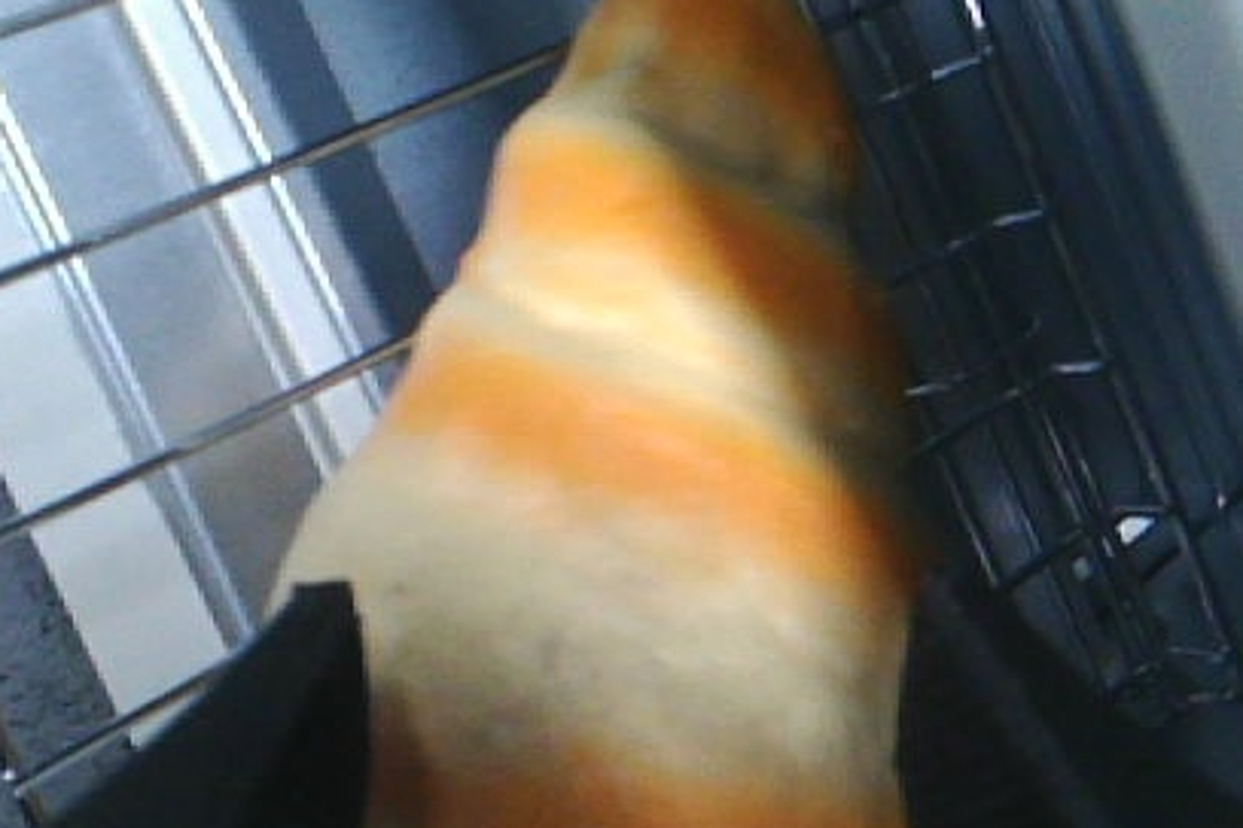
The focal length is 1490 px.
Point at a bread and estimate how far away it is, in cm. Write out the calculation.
Pixel: (623, 540)
Edges: (320, 501), (896, 496)
Size in the image = √((896 − 320)² + (501 − 496)²) = 576 px
Physical size ≈ 5.4 cm
Distance = focal length × physical size / size in the image = 1490 × 5.4 / 576 = 14.0 cm
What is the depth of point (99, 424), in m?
0.187
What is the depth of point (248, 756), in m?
0.090
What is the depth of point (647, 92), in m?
0.155
